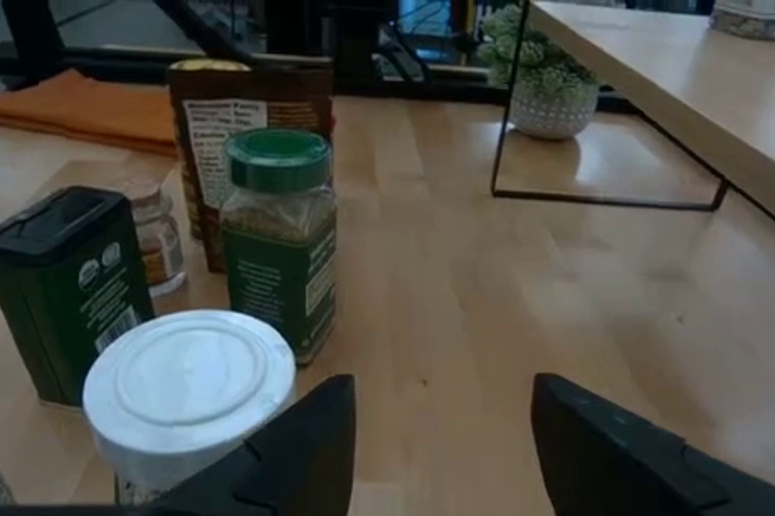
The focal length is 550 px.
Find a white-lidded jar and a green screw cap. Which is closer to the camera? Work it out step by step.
White-lidded jar: pixel (185, 404), depth ≈ 11.3 cm
Green screw cap: pixel (278, 162), depth ≈ 22.4 cm
Comparison: 11.3 < 22.4
Answer: white-lidded jar
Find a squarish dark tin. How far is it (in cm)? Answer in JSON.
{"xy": [69, 288], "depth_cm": 21.6}
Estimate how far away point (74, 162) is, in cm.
45.2
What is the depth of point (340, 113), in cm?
61.3
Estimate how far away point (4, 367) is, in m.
0.260
